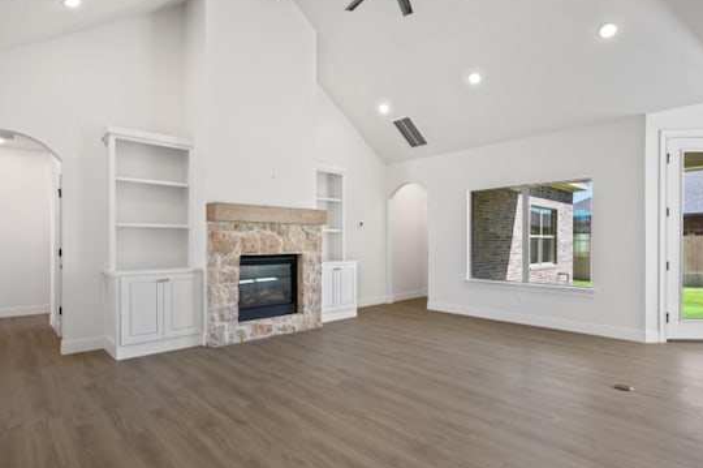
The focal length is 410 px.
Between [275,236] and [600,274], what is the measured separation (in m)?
4.28

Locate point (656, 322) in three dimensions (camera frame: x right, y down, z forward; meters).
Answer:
(3.69, 1.08, 5.06)

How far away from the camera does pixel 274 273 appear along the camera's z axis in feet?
18.5

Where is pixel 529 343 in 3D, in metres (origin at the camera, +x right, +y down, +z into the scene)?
(2.14, 1.32, 5.00)

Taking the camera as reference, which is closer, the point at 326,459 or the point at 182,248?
the point at 326,459

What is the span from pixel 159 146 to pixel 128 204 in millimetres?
811

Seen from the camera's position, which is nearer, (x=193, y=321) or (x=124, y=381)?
(x=124, y=381)

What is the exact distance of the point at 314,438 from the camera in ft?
8.37

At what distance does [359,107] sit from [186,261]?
4.03 m

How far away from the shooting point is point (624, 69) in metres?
4.78

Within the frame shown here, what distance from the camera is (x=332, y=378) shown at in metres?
3.68

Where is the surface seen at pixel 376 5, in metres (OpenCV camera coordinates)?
(0.32, -2.96, 5.52)

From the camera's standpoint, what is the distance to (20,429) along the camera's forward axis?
105 inches

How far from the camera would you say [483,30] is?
513 cm

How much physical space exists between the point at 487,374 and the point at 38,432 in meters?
3.51

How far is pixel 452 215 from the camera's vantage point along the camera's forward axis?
7206 millimetres

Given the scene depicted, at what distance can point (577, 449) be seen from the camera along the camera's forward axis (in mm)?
2436

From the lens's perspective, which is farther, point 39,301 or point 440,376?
point 39,301

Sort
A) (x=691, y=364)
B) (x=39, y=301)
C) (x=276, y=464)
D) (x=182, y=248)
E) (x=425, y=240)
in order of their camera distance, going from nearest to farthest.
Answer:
1. (x=276, y=464)
2. (x=691, y=364)
3. (x=182, y=248)
4. (x=39, y=301)
5. (x=425, y=240)

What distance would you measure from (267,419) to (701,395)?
3384 millimetres

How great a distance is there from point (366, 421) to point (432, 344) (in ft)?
7.54

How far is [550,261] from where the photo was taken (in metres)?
6.13

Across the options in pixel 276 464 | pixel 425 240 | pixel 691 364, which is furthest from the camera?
pixel 425 240
